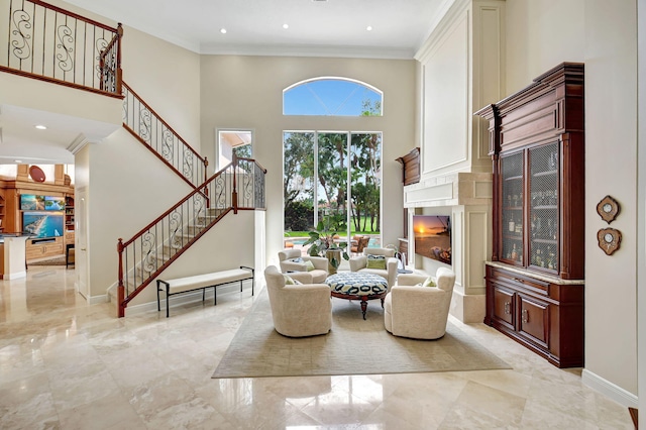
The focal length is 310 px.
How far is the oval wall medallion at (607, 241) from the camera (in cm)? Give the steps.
Edges: (609, 227), (609, 255)
True size ≈ 25.7 cm
Apparent size = 255 - 227 = 28 px
Depth = focal length · true size / apparent size = 310 · 25.7 / 28 = 284.5 cm
